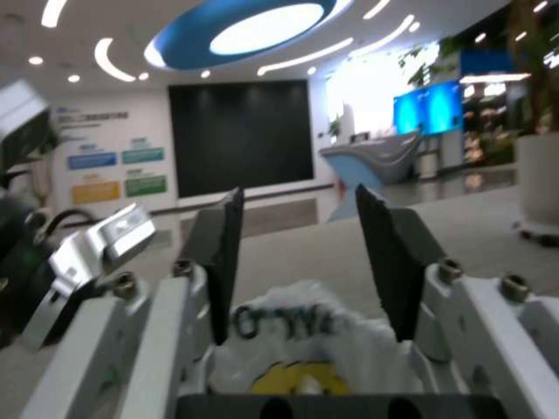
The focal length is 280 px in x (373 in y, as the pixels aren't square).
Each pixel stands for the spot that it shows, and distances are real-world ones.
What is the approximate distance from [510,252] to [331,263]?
94.4cm

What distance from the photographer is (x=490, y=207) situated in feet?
8.517

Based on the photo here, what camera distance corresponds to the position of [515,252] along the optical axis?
146.4 centimetres

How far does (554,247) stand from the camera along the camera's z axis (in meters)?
1.450

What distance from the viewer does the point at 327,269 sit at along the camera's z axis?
5.339 feet

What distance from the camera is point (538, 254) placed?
1384 millimetres

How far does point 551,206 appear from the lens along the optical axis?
4.774ft

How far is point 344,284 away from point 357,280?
0.094 m

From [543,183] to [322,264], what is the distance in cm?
121.2

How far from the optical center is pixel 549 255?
1366 millimetres

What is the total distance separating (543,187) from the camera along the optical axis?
58.00 inches

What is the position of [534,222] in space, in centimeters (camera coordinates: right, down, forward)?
(140.6, 5.2, 153.7)

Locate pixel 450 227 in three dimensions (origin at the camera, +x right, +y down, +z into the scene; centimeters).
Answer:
(130.7, 10.6, 214.5)

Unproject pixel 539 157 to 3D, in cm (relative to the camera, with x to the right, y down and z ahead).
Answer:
(136.5, -20.5, 146.6)

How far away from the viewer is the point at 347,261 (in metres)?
1.725
